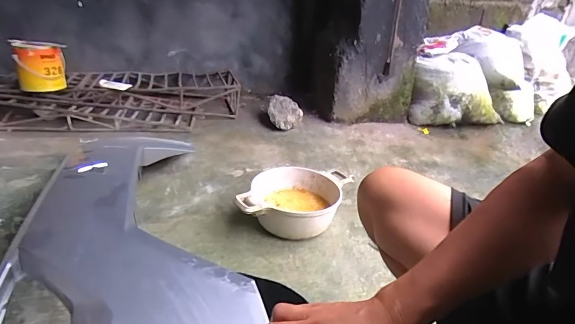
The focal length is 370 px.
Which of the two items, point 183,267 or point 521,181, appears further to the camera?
point 183,267

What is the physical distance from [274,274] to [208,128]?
3.098ft

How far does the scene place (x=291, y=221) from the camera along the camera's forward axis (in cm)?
95.6

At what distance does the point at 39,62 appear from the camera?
145.9 cm

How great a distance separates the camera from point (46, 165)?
1280mm

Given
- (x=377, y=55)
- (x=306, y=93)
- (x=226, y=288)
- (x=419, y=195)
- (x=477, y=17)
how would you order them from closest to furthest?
(x=226, y=288), (x=419, y=195), (x=377, y=55), (x=306, y=93), (x=477, y=17)

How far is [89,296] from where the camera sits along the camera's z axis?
473mm

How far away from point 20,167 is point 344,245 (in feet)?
3.54

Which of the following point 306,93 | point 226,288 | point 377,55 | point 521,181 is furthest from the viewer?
point 306,93

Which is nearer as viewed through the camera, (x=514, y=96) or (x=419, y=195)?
(x=419, y=195)

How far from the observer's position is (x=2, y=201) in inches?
42.63

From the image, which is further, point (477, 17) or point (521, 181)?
point (477, 17)

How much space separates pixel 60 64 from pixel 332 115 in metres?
1.17

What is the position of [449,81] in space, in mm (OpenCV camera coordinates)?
(814, -403, 1836)

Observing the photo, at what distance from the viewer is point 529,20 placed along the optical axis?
2.31 metres

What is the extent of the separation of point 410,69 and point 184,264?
5.307ft

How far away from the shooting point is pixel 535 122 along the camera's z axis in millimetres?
2056

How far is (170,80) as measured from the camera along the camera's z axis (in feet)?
6.34

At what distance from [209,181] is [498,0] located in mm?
2156

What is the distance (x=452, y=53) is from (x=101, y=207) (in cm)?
191.5

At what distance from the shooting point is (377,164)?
149.9 centimetres

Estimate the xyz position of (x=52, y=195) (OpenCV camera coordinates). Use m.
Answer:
(-0.423, 0.060, 0.686)

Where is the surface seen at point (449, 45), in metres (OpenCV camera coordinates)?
(0.903, -0.651, 2.038)
